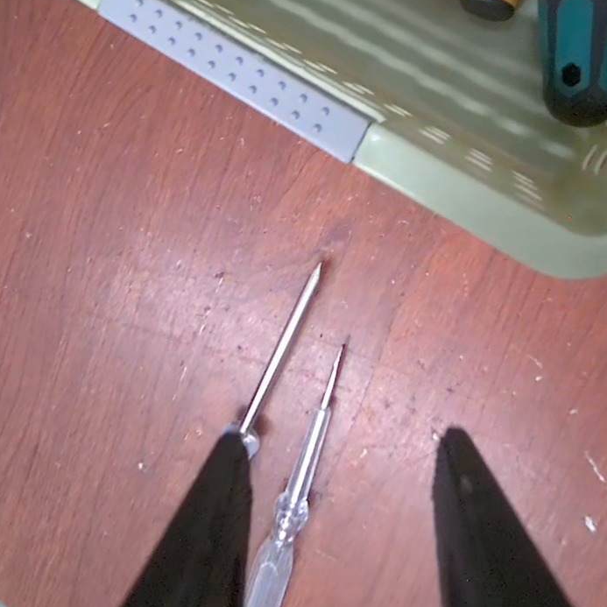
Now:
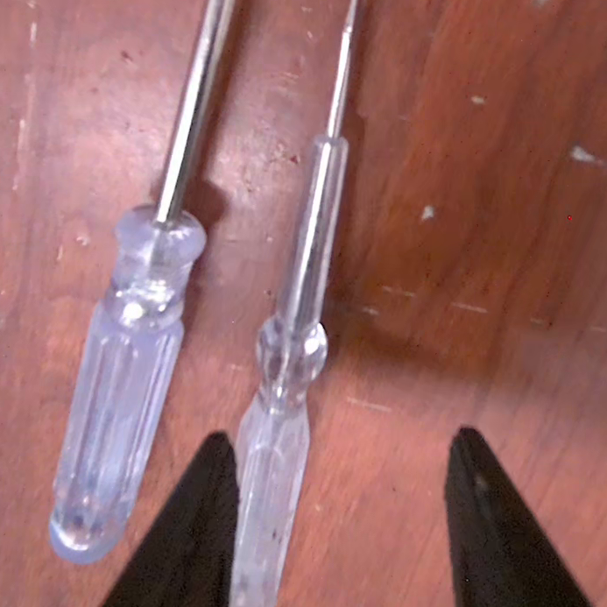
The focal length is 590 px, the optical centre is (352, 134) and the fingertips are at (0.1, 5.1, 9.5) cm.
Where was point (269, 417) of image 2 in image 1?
[274, 547]
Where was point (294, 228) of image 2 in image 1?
[301, 447]
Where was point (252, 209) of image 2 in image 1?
[283, 432]
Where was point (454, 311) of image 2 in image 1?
[373, 508]
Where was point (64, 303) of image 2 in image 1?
[181, 464]
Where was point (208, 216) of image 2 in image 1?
[261, 432]
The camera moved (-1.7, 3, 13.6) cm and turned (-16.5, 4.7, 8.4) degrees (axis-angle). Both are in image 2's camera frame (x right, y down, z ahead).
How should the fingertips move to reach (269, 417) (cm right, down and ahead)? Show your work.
Match in image 1: (274, 547)
Lens distortion: small, but non-square pixels can throw off triangulation
Depth by eye ≈ 11.6 cm
Right of the camera ≈ -1.6 cm
Down from the camera ≈ 5.2 cm
Offset = (right, down, depth) - fingertips = (-1.6, 5.2, 11.6) - (0.1, 5.1, 9.5) = (-1.7, 0.1, 2.1) cm
Would the fingertips close on that exact spot? no
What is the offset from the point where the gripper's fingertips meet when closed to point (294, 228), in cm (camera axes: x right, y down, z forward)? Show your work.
Match in image 1: (301, 447)
Lens distortion: small, but non-square pixels can throw off triangulation
Depth by eye ≈ 10.8 cm
Right of the camera = (x - centre x) · depth / focal length = (294 - 352) · 10.8 / 590 = -1.1 cm
Down from the camera = (y - centre y) · depth / focal length = (228 - 134) · 10.8 / 590 = 1.7 cm
Offset = (right, down, depth) - fingertips = (-1.1, 1.7, 10.8) - (0.1, 5.1, 9.5) = (-1.2, -3.4, 1.3) cm
Would the fingertips close on that exact spot? no
